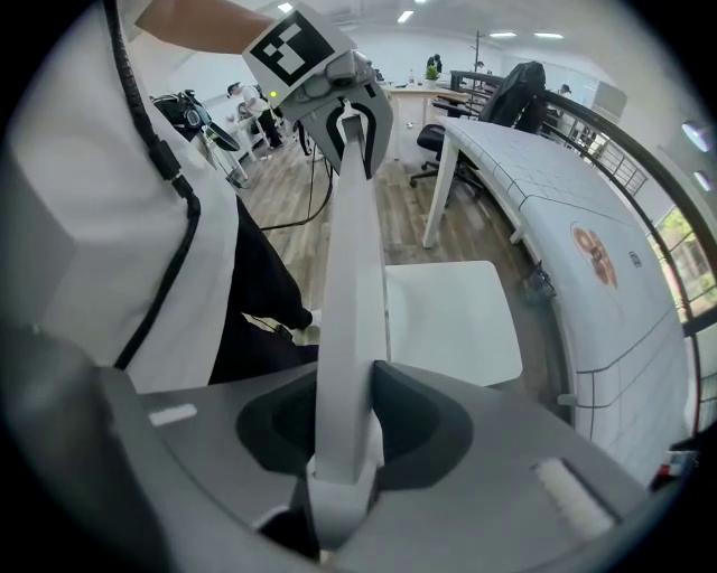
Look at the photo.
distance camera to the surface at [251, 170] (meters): 2.319
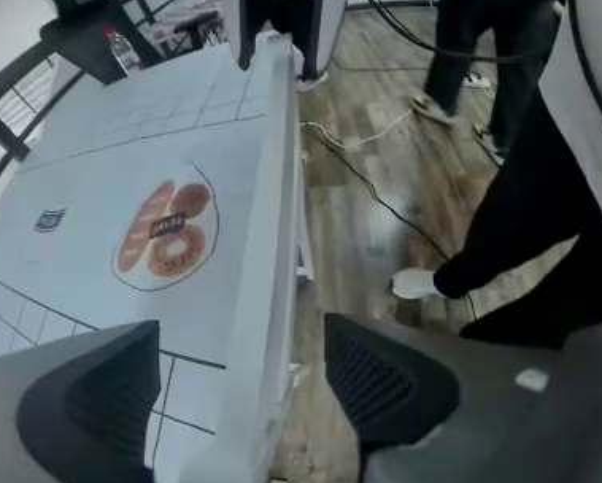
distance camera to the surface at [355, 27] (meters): 1.988
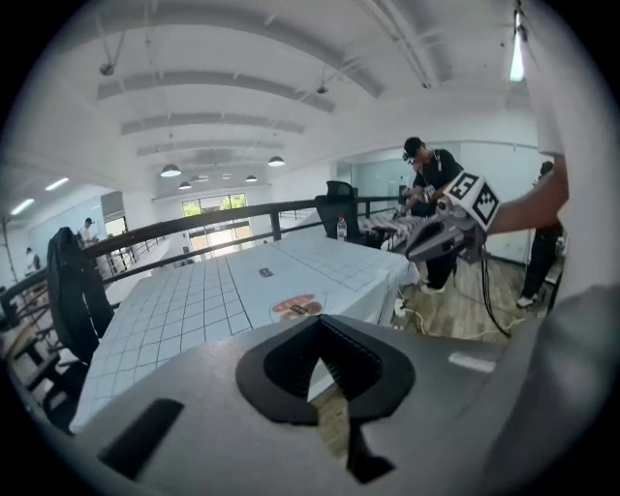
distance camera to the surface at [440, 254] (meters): 0.206
